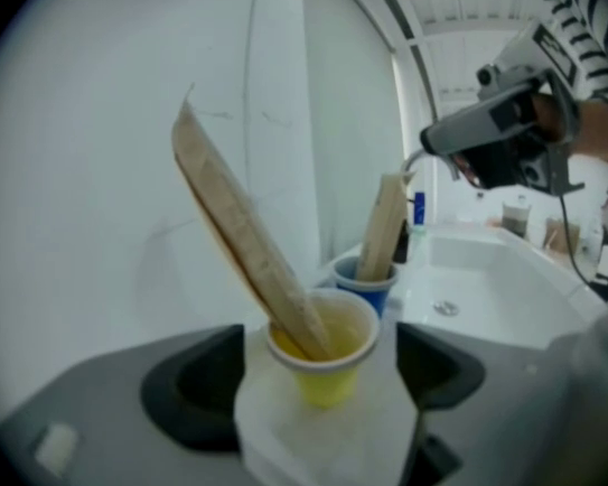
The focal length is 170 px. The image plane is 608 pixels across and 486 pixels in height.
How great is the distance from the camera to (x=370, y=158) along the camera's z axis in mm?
695

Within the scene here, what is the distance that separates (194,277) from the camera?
134 mm

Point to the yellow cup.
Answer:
(325,352)

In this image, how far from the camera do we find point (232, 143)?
0.140 meters

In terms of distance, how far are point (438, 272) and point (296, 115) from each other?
637mm

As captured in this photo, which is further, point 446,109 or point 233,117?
point 446,109

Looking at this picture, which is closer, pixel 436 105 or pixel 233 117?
pixel 233 117

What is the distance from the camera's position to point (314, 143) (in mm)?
418

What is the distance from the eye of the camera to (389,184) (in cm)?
18.1

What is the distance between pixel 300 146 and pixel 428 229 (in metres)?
0.706

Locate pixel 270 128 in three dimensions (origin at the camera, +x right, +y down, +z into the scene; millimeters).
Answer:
(-39, -124, 162)

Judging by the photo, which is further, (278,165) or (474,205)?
(474,205)

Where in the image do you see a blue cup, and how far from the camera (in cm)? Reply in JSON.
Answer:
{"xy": [365, 284], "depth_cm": 15.4}

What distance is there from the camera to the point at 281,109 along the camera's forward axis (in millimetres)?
167

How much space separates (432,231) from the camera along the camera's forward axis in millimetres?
592

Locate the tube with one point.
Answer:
(241, 234)

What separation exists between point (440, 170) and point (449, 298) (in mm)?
3970

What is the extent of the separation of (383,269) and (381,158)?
86.8cm

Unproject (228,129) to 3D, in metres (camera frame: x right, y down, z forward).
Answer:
(-0.071, -0.104, 0.134)

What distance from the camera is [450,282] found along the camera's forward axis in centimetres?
42.6
